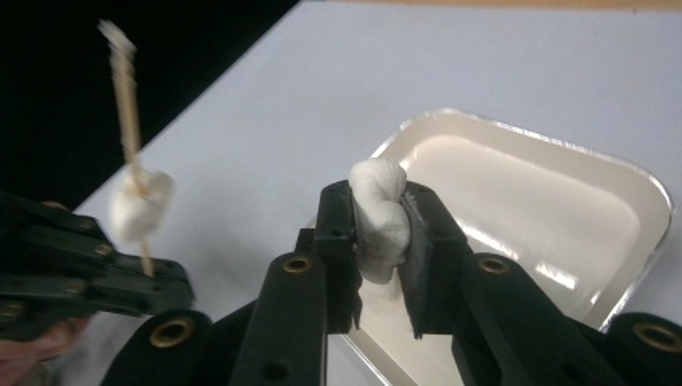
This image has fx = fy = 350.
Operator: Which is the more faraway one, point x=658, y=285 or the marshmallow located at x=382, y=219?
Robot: point x=658, y=285
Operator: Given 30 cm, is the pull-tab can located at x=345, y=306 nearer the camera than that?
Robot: no pull-tab can in view
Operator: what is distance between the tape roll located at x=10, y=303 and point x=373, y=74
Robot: no tape roll in this image
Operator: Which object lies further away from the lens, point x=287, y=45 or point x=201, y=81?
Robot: point x=201, y=81
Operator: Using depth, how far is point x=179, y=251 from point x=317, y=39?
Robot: about 28 cm
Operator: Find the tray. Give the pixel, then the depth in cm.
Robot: x=628, y=242, 16 cm
